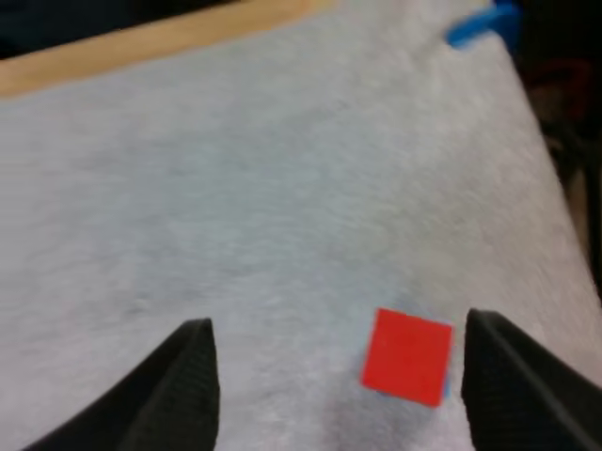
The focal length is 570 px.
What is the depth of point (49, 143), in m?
0.44
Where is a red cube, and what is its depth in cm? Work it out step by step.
Pixel: (406, 357)
Endpoints: (399, 396), (418, 317)
Span in the image = sqrt((418 - 399)^2 + (396 - 317)^2) = 81 px
Actual span ≈ 4.0 cm
Distance = focal length * actual span / span in the image = 570 * 4.0 / 81 = 28.1 cm
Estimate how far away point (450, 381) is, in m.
0.35
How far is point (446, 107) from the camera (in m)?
0.40
